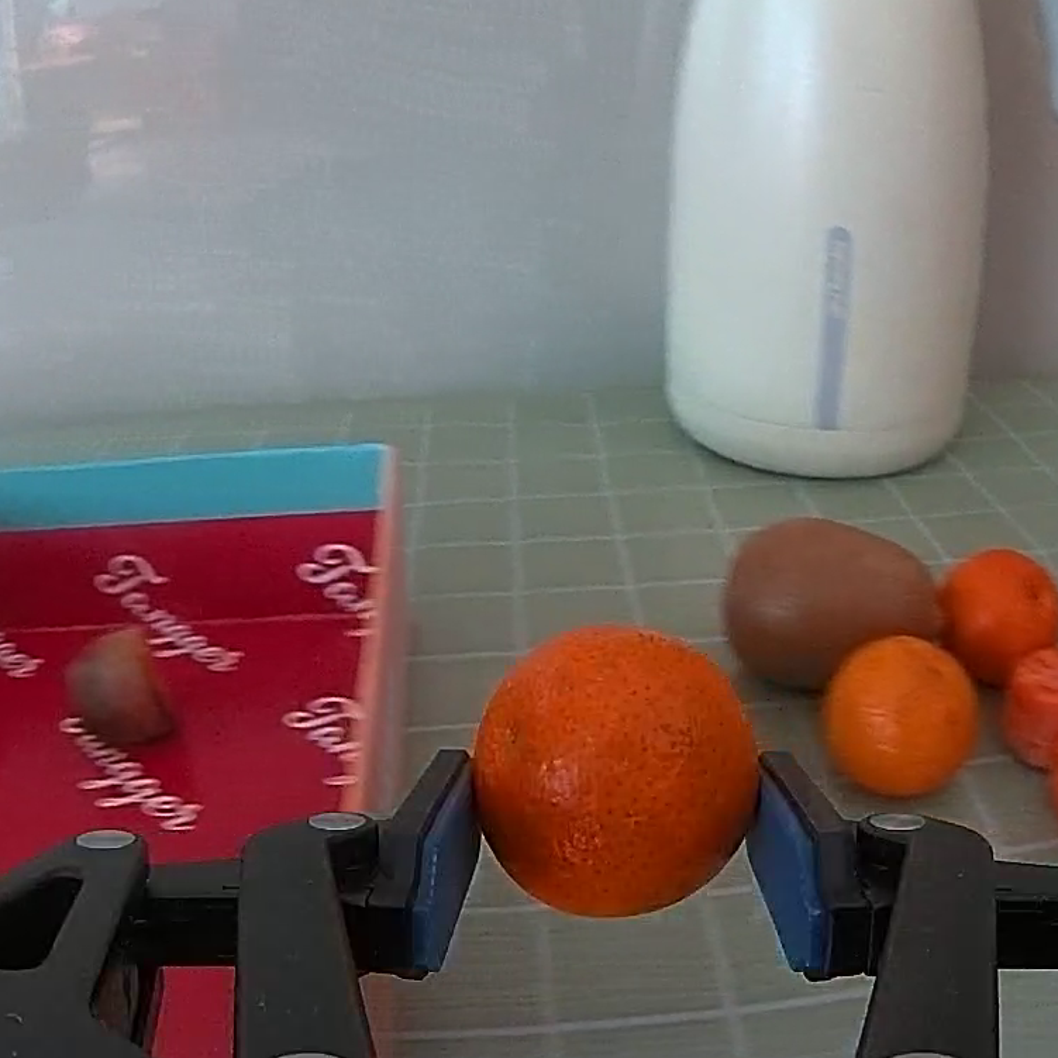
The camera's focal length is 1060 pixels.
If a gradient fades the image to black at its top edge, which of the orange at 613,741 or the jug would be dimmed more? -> the jug
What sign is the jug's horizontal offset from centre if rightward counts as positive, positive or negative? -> positive
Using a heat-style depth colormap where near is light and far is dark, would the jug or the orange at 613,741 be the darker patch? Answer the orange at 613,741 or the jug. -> the jug
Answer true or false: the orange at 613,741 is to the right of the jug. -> false
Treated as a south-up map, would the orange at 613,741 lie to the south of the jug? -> no
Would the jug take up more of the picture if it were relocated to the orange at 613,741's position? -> yes
